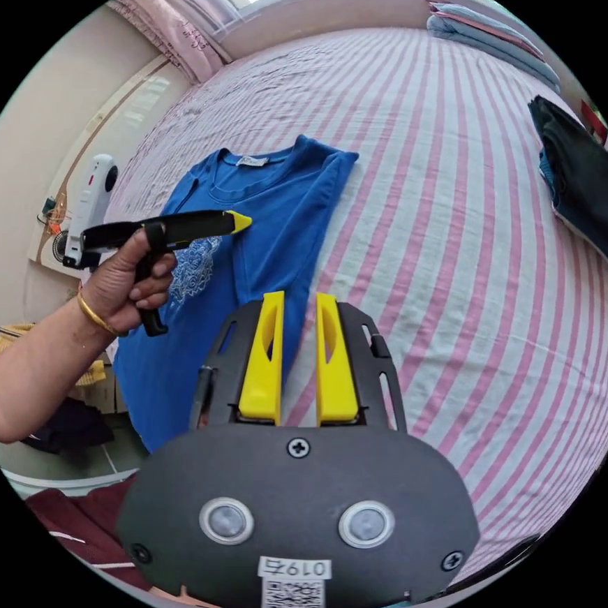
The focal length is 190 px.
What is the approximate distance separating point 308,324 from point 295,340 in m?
0.023

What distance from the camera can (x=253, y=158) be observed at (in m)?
0.310

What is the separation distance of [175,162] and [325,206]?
731 mm

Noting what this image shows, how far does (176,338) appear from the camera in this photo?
30.3 cm

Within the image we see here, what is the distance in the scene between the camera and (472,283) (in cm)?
15.3

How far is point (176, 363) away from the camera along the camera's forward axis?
294mm

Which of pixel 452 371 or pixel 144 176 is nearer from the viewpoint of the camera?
pixel 452 371

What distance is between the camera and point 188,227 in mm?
190

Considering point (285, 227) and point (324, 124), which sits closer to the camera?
point (285, 227)

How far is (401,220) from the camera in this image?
194 millimetres

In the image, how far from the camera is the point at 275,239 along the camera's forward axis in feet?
0.824

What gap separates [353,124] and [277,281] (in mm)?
304

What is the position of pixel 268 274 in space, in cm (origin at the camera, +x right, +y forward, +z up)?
(-4.5, 24.4, 3.7)

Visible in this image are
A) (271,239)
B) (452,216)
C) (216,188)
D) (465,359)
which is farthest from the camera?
(216,188)

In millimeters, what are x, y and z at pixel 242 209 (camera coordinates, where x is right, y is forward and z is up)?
(-100, 286, 153)

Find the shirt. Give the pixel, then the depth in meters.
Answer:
(270, 195), 0.270 meters

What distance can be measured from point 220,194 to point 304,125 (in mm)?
216

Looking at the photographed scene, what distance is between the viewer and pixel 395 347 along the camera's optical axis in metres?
0.178
